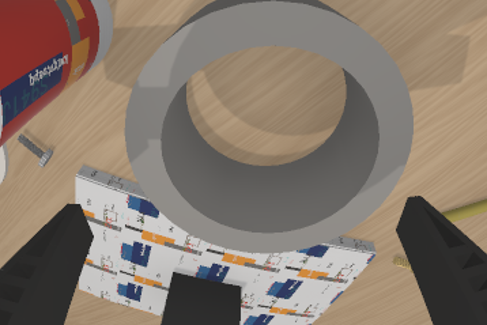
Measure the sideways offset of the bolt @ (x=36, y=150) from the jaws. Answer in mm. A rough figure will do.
118 mm left.
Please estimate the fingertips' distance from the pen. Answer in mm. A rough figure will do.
Around 184 mm.
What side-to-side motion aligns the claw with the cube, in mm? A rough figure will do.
26 mm left.
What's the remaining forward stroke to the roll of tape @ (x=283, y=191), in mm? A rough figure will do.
Around 54 mm.
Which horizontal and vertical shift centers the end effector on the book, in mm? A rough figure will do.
50 mm left, 95 mm down.
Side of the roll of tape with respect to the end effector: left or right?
Right.
